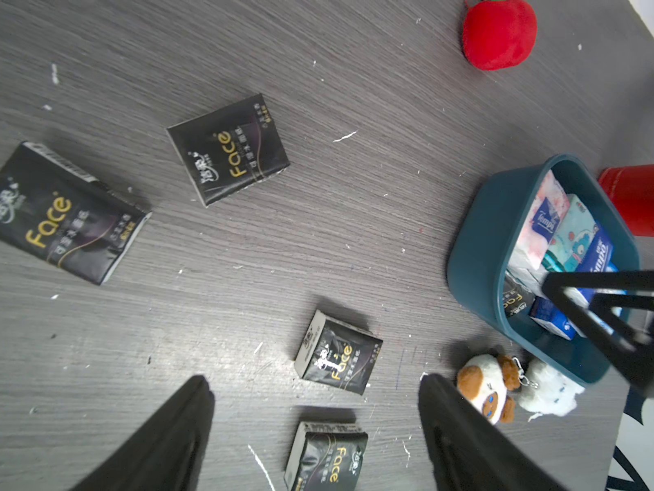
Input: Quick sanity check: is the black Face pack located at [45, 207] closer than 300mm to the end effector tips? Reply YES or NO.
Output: YES.
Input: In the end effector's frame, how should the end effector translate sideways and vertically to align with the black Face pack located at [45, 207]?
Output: 134mm left, 38mm up.
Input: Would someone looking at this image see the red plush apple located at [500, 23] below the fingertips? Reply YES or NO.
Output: NO.
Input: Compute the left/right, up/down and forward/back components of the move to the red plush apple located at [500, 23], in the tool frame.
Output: 167mm right, 136mm up, 229mm forward.
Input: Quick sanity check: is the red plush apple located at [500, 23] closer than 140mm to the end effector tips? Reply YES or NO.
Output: NO.
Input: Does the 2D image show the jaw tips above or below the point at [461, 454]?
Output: Above.
